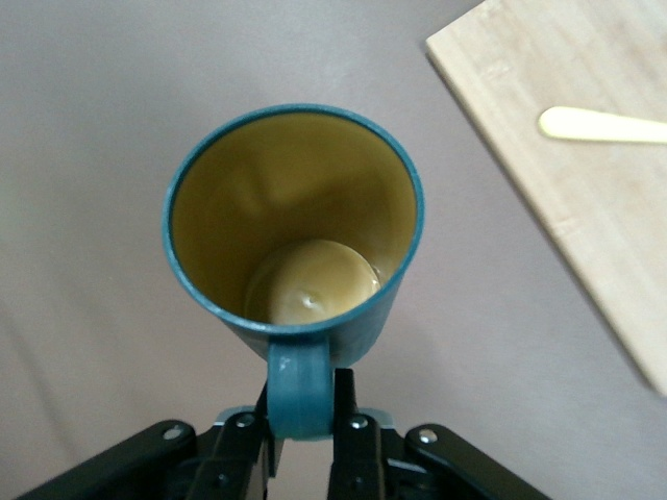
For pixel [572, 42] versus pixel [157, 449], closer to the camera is pixel [157, 449].
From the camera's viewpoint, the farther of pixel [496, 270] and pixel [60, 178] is pixel [60, 178].
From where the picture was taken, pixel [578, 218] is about 31 centimetres away.
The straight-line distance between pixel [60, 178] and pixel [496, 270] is 42 centimetres.
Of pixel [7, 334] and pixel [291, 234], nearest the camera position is pixel [291, 234].
